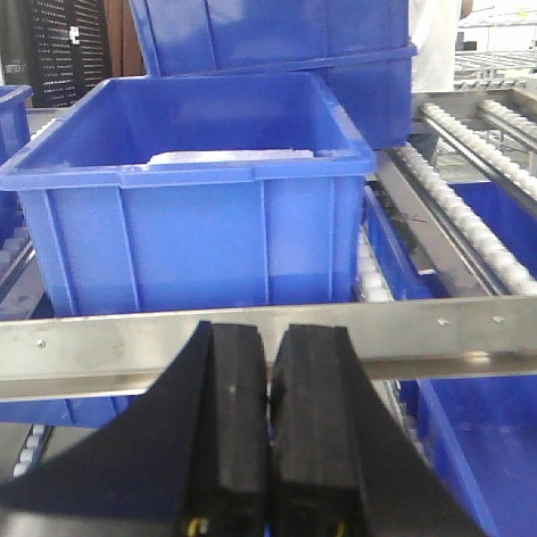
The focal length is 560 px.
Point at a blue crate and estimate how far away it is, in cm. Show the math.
Pixel: (347, 36)
Edge pixels: (148, 69), (410, 69)
Size in the image = 410 − 148 = 262 px
Physical size ≈ 43.7 cm
Distance from the camera = focal length × physical size / size in the image = 560 × 43.7 / 262 = 93.4 cm
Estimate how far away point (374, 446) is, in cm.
8.3
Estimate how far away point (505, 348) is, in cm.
57.6
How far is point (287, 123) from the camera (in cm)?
94.2
